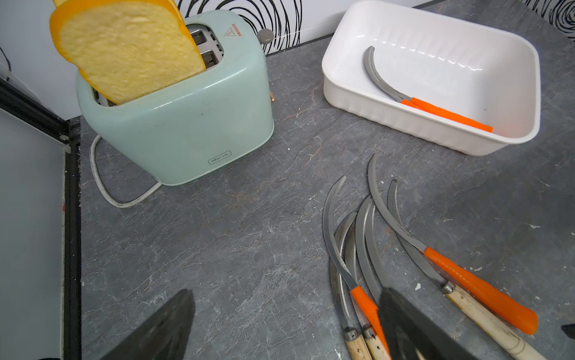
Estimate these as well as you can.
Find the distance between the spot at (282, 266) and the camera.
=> The camera is 30.8 cm from the spot at (282, 266).
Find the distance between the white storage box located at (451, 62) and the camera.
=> The camera is 44.1 cm from the white storage box located at (451, 62).
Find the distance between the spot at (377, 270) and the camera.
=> The camera is 29.9 cm from the spot at (377, 270).
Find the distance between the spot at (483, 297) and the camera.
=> The camera is 27.8 cm from the spot at (483, 297).
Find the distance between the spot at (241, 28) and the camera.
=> The camera is 25.8 cm from the spot at (241, 28).
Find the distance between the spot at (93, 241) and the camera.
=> The camera is 32.7 cm from the spot at (93, 241).
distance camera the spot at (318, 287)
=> Looks like 29.7 cm.
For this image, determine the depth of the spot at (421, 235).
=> The depth is 32.2 cm.
